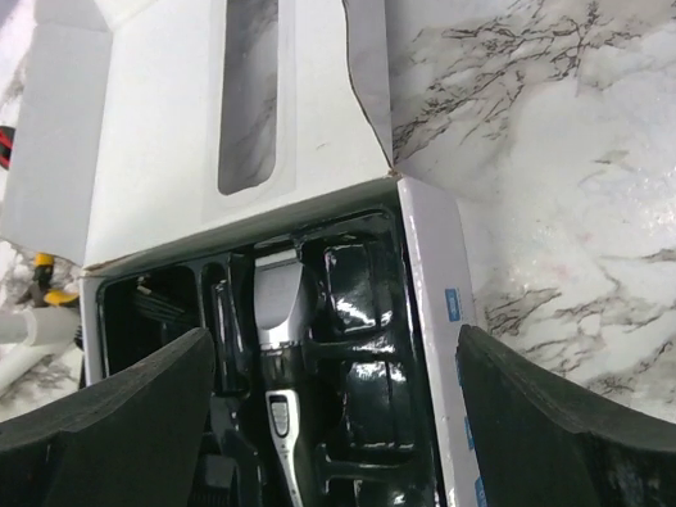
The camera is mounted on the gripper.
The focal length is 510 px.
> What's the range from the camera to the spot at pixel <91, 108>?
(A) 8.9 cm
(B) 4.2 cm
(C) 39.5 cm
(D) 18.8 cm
(C)
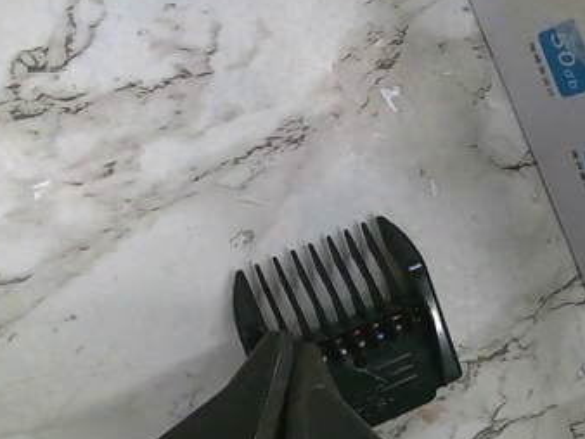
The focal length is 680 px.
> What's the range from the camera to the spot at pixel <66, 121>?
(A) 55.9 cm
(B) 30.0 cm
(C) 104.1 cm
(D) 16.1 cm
(D)
